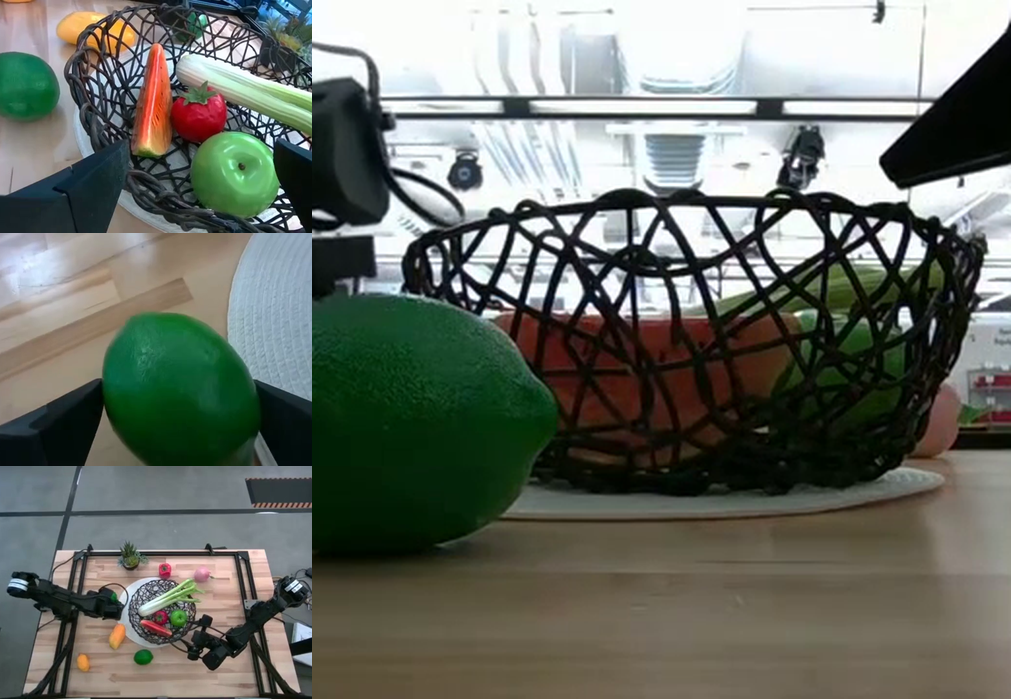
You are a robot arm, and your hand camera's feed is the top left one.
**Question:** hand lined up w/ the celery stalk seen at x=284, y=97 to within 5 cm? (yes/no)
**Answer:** no

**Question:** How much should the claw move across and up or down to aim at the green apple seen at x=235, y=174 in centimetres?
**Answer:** right: 3.1 / down: 5.4

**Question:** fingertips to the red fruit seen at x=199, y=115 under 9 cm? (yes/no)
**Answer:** no

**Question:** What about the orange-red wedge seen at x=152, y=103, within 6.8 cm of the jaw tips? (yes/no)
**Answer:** no

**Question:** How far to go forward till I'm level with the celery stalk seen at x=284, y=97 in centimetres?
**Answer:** 11.8

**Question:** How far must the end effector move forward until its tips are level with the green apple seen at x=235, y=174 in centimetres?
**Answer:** 5.6

